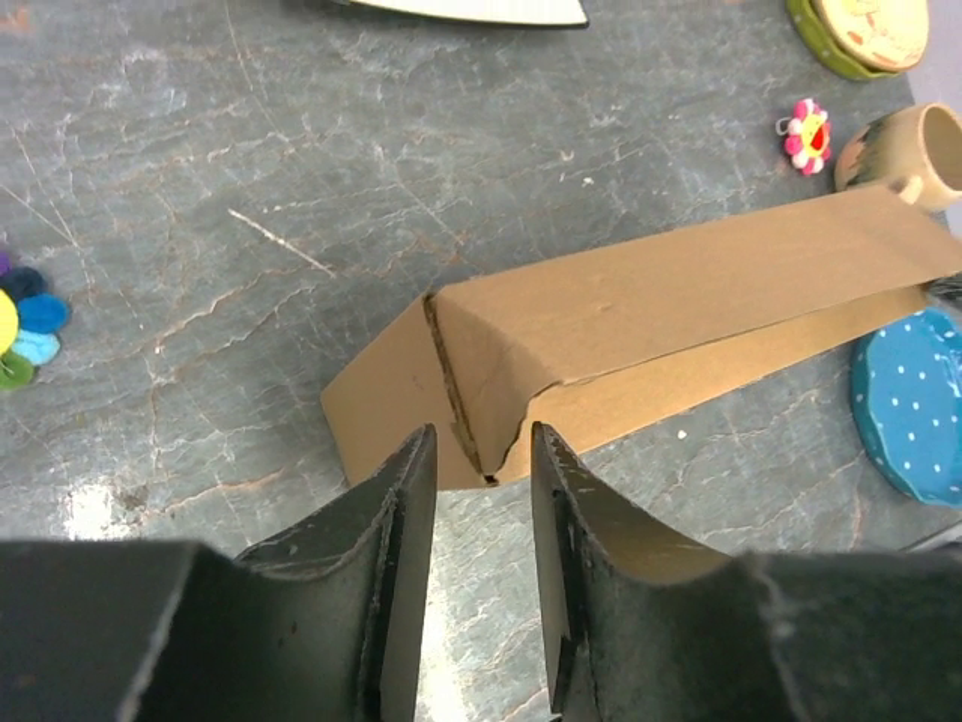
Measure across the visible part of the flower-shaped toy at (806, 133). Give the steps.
Actual size ≈ 6.4 cm
Opposite edges: (795, 106), (821, 168)
Apparent size = √((821 - 795)² + (168 - 106)²) = 67 px
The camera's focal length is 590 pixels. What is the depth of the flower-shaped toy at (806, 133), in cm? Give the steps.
Depth = focal length × actual size / apparent size = 590 × 6.4 / 67 = 56.4 cm
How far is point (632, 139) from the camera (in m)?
0.47
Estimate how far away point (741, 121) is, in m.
0.54
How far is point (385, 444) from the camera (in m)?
0.25
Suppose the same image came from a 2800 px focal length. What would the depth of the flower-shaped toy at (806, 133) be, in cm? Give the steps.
Depth = focal length × actual size / apparent size = 2800 × 6.4 / 67 = 267.5 cm
